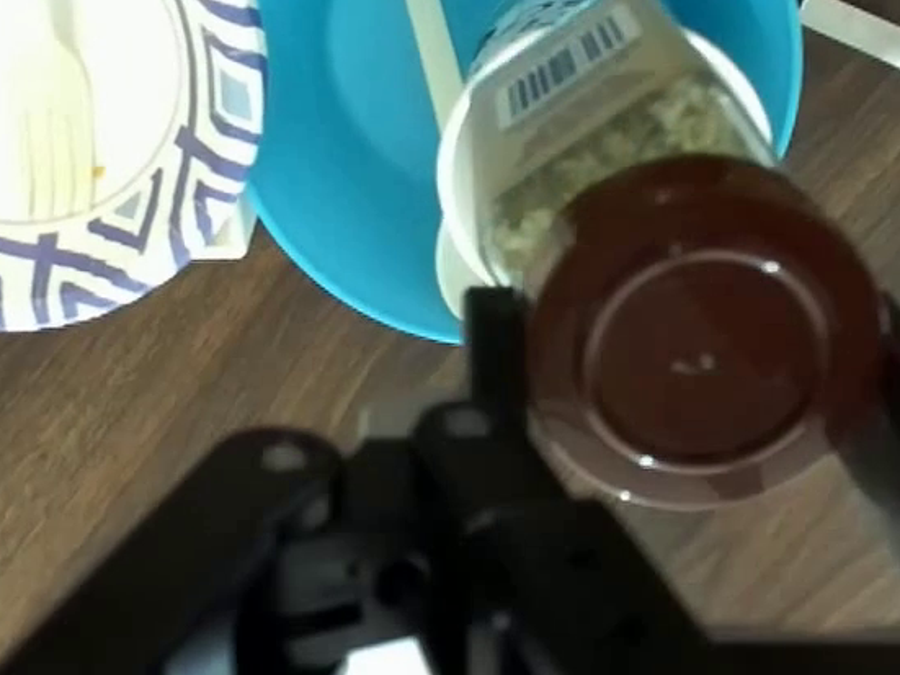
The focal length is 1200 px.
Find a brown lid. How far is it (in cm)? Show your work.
Location: (703, 332)
Edges: (530, 330), (881, 330)
Span in the image = 881 - 530 = 351 px
Actual span ≈ 4.2 cm
Depth = focal length * actual span / span in the image = 1200 * 4.2 / 351 = 14.4 cm
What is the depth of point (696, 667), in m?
0.083
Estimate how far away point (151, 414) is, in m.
0.482
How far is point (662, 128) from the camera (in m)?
0.164
